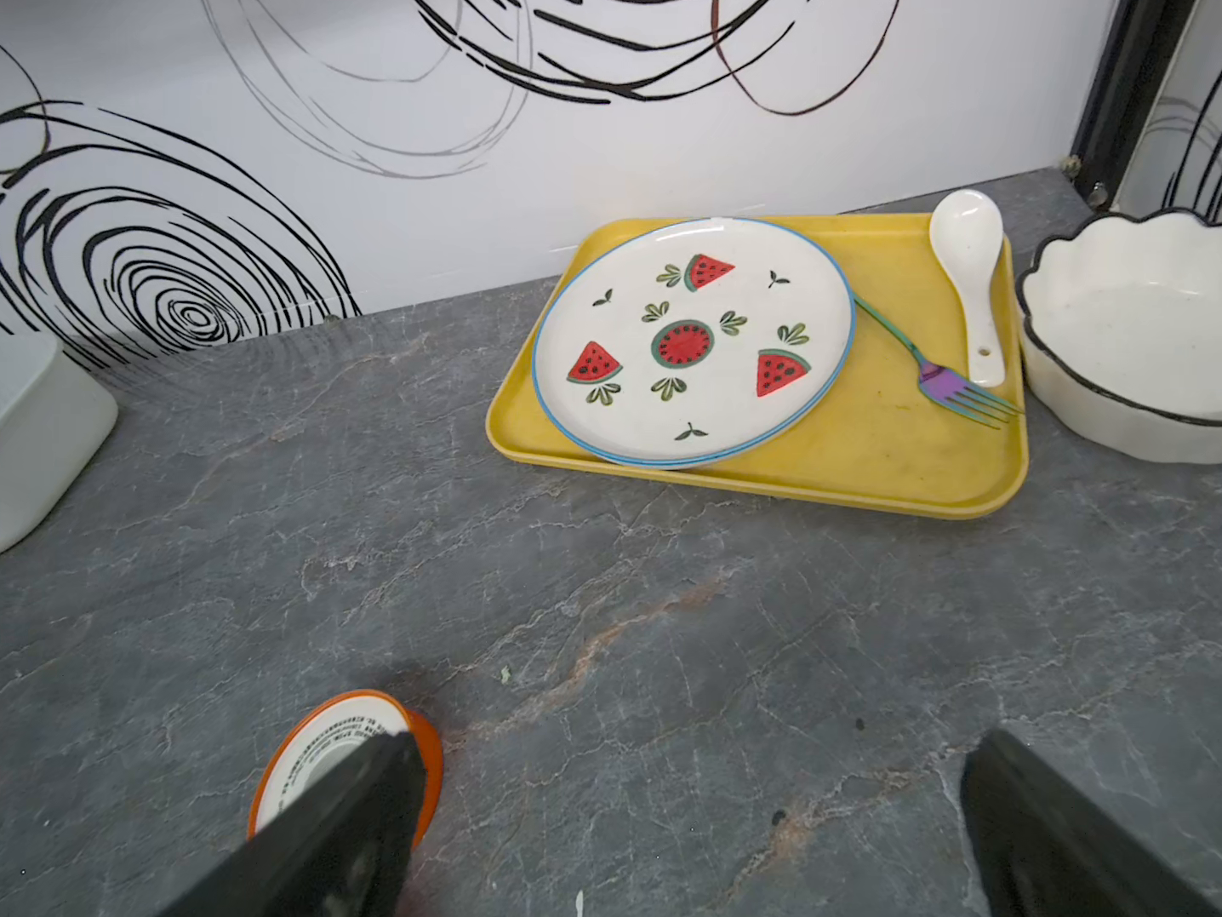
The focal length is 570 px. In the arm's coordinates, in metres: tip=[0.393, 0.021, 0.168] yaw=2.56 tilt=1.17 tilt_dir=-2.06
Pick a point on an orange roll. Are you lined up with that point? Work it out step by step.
Orange roll: at (317, 745)
Going straight down, the gripper lands at: (782, 866)
Offset right in the image ≈ -0.196 m
Offset up in the image ≈ 0.041 m
Image right, in the arm's axes = (cos(yaw), sin(yaw)) = (cos(2.56), sin(2.56)) = (-0.836, 0.549)
Image up, in the arm's axes = (-sin(yaw), cos(yaw)) = (-0.549, -0.836)
Move = offset right × image right + offset up × image up = -0.196 × (-0.836, 0.549) + 0.041 × (-0.549, -0.836) = (0.141, -0.142) m
New position = tip + move = (0.393, 0.021) + (0.141, -0.142) = (0.534, -0.121) m
Length of the move = √(0.141² + (-0.142)²) = 0.200 m
Lined up (within 0.02 m)? 0.200 ≥ 0.02, so no
